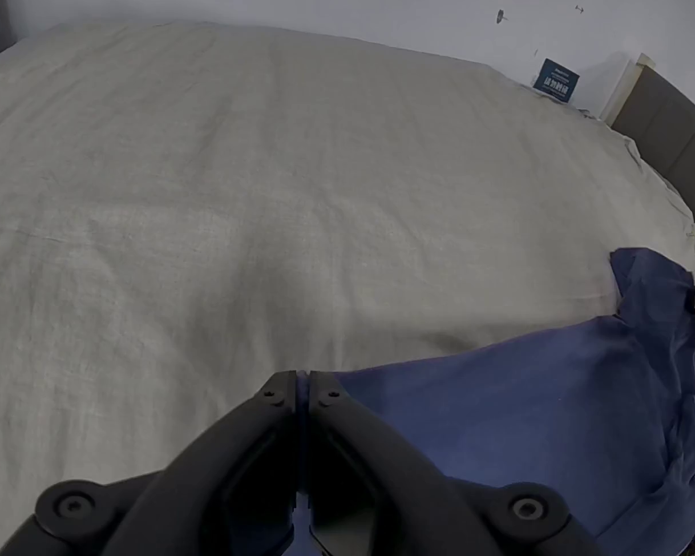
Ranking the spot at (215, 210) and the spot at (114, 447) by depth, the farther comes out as the spot at (215, 210).
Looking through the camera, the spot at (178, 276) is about 217mm away.
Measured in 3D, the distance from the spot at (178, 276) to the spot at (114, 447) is 131mm.
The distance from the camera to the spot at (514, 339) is 247mm.
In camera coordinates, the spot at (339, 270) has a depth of 257mm.
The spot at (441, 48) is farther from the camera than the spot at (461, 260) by 451mm.
